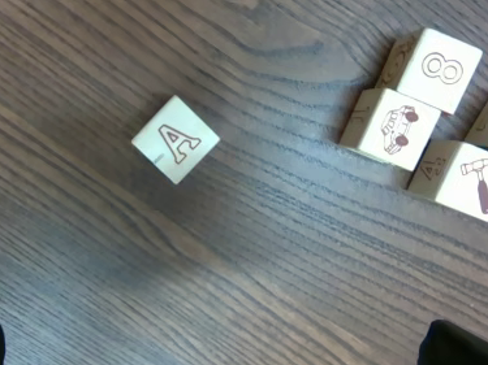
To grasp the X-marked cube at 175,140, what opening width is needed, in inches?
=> Just about 1.2 in.
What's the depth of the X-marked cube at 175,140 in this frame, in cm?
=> Maybe 19.4 cm.
